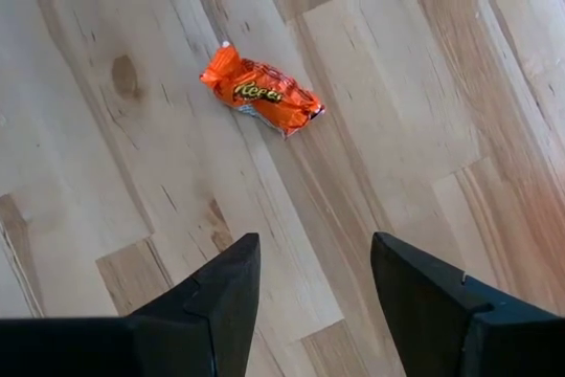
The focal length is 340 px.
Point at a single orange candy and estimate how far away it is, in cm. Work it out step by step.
Location: (261, 100)
Opposite edges: (209, 63), (311, 119)
Size in pixels = √((311 - 209)² + (119 - 63)²) = 116 px
Actual size ≈ 7.1 cm
Depth = focal length × actual size / size in pixels = 340 × 7.1 / 116 = 20.8 cm
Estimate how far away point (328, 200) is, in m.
0.22
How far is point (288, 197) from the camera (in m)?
0.22
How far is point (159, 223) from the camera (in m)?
0.22
